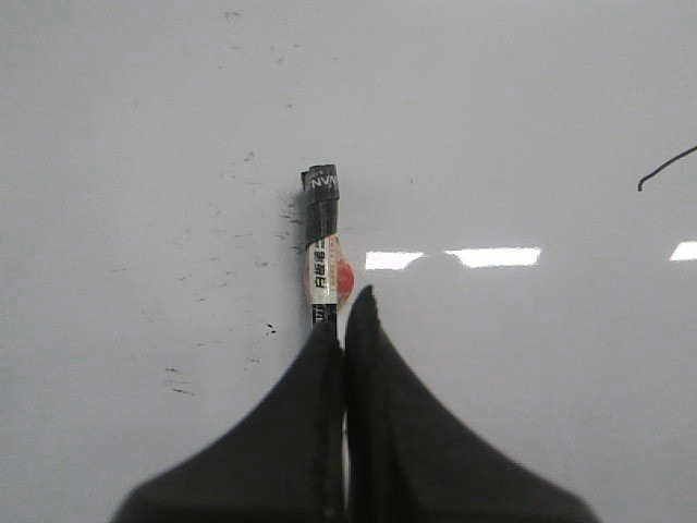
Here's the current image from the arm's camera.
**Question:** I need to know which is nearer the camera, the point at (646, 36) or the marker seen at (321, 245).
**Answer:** marker seen at (321, 245)

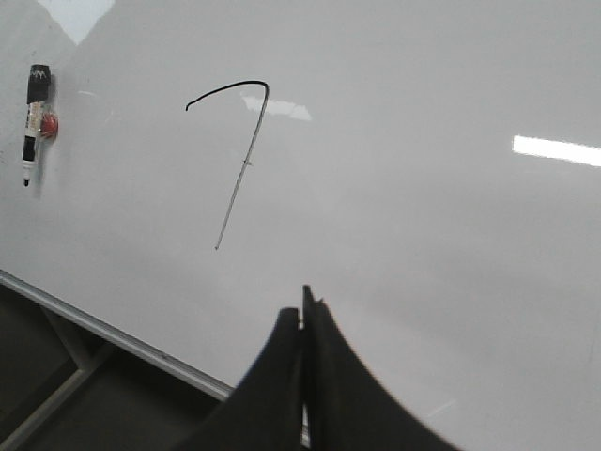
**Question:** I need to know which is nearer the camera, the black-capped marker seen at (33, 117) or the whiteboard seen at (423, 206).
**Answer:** whiteboard

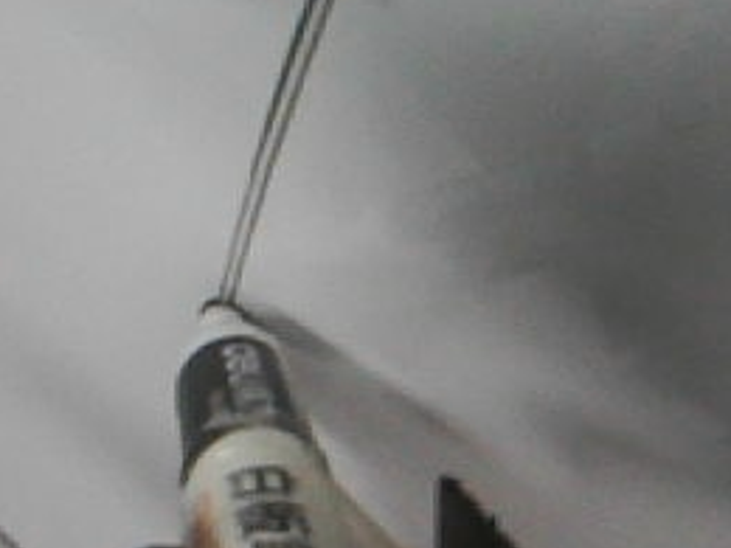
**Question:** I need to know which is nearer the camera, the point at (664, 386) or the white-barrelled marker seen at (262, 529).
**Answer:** white-barrelled marker seen at (262, 529)

